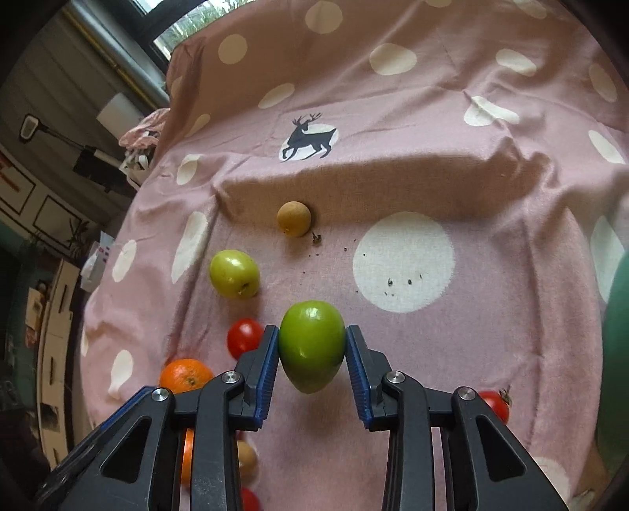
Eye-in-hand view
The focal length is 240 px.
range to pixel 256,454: 116 millimetres
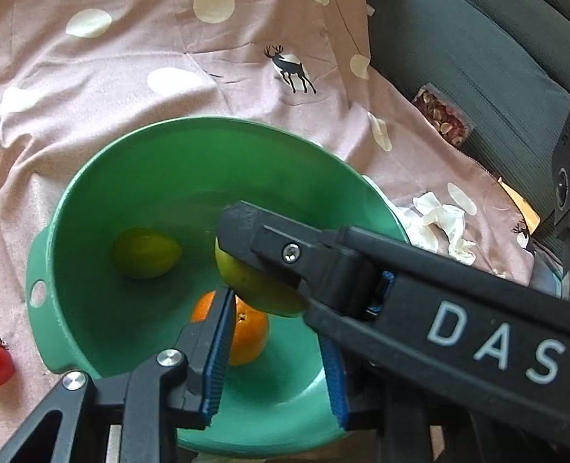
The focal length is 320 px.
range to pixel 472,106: 509 millimetres
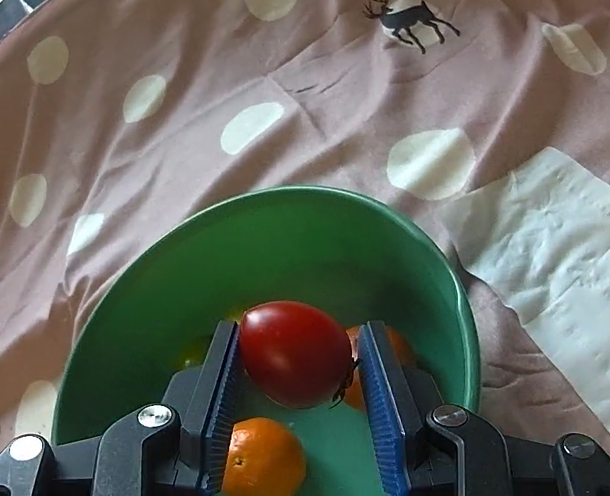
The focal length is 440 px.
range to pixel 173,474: 69 millimetres
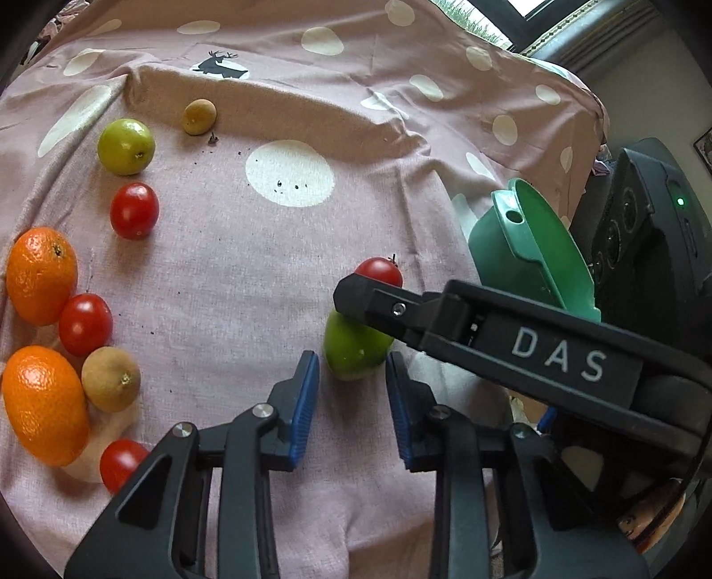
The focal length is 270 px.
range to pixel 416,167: 202 millimetres
